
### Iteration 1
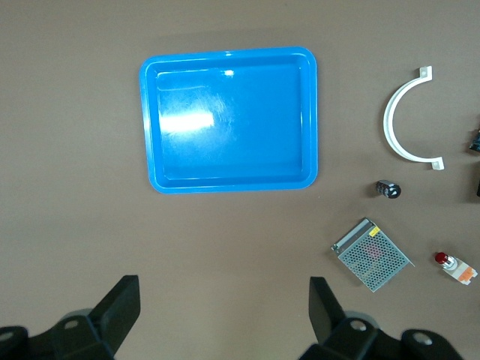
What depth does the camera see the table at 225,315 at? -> 25.9 inches
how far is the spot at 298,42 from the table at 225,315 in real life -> 23.5 inches
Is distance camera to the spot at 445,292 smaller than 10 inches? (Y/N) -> N

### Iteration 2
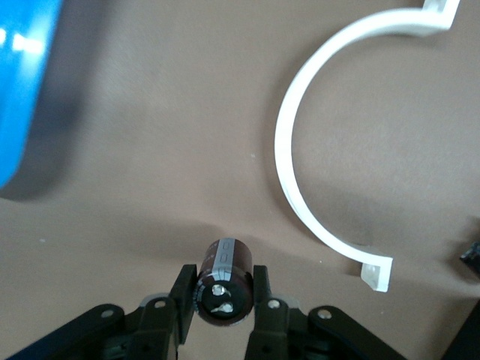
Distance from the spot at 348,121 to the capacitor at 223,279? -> 5.4 inches
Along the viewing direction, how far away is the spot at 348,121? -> 8.0 inches

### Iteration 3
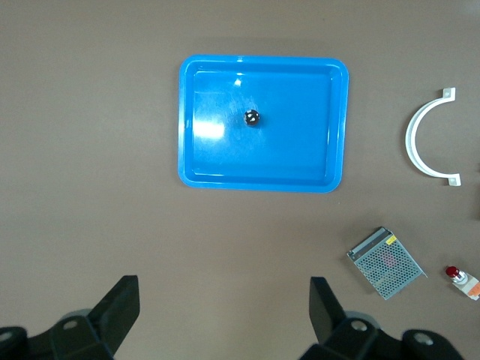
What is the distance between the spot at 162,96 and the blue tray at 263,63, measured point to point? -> 8.7 inches
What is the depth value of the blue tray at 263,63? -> 22.5 inches
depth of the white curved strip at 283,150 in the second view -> 7.2 inches
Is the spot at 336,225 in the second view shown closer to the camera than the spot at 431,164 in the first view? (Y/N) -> Y
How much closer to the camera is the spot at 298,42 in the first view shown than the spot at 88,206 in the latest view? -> 3.5 inches
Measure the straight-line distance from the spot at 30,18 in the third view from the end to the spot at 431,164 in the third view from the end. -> 33.5 inches
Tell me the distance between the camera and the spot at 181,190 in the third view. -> 25.0 inches
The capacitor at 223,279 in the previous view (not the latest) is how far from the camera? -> 5.3 inches
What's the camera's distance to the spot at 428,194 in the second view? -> 8.4 inches
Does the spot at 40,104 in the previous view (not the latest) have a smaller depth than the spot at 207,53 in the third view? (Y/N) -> Y
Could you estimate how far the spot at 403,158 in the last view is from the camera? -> 24.0 inches
